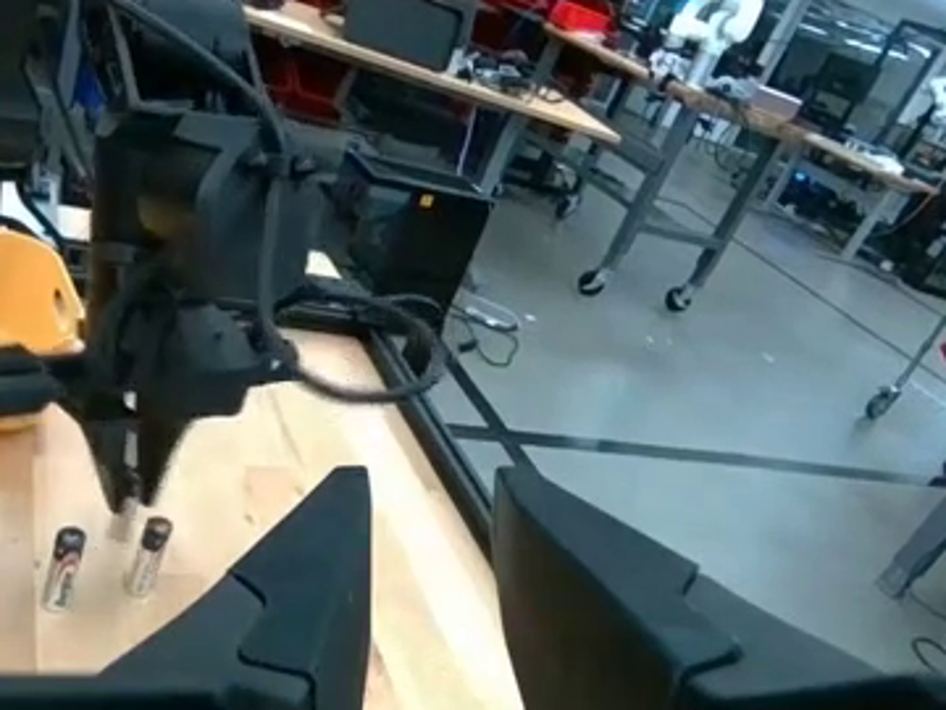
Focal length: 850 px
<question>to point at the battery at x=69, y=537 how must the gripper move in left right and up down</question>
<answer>5.8 inches left; 6.7 inches down</answer>
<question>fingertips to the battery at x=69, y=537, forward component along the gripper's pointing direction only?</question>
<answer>10.1 inches</answer>
